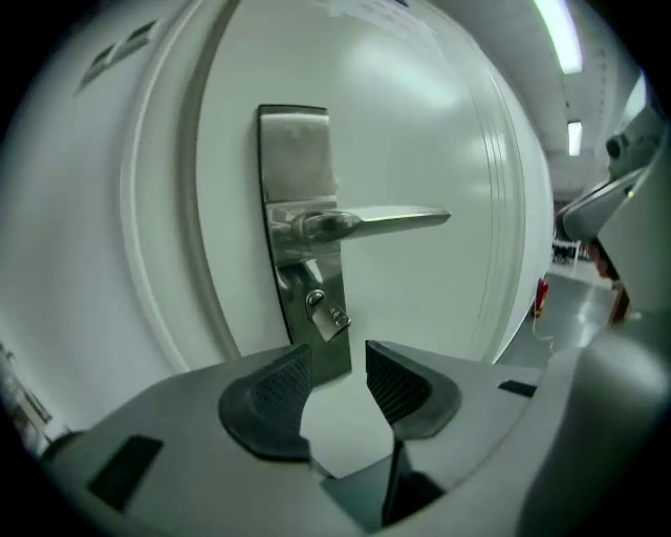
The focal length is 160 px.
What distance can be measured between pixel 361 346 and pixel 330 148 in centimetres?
23.7

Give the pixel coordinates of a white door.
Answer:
[439,125]

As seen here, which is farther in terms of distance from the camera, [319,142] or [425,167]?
[425,167]

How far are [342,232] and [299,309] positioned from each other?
0.09m

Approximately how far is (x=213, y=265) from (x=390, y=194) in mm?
203

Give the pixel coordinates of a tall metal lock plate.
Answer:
(297, 157)

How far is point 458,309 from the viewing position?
0.927 feet

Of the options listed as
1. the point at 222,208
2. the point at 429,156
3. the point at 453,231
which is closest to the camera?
the point at 222,208

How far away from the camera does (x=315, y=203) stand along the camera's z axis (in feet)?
0.45

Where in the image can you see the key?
(329, 315)

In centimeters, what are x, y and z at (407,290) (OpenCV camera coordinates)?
(9.9, 3.2, 21.2)

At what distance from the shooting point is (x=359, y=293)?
0.601ft

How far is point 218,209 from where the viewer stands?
0.12 m

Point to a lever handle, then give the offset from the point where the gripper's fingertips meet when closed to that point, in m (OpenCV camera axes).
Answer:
(388, 221), offset (0.028, -0.085, -0.005)

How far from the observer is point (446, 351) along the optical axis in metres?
0.30

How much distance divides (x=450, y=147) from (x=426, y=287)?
0.828 ft

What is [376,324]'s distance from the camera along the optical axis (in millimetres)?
202

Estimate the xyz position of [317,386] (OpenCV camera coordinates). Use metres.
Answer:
(-0.027, 0.159, 0.181)

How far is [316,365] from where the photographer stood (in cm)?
16.8

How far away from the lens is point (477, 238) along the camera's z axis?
27.1 cm

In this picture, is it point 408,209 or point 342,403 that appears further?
point 342,403
